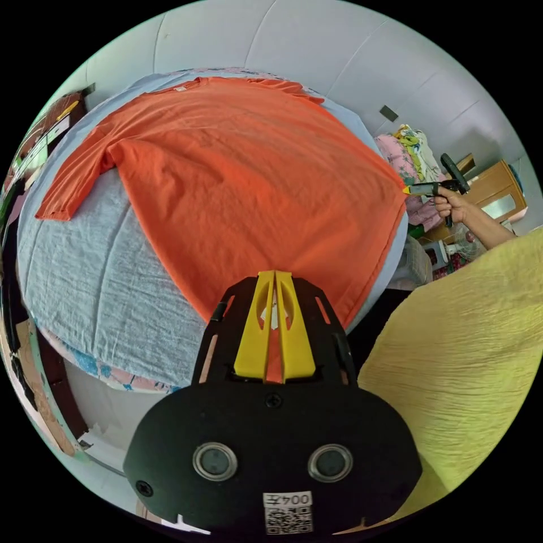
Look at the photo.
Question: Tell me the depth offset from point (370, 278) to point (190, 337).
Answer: -10.3 centimetres

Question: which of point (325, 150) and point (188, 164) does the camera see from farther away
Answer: point (325, 150)

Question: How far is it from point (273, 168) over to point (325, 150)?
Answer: 19.6 centimetres

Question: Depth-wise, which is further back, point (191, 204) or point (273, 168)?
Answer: point (273, 168)

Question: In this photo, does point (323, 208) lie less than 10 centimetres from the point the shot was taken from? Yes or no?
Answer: no

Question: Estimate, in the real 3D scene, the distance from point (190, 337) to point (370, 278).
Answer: 32.0 centimetres

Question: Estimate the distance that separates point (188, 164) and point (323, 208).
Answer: 25.3 centimetres

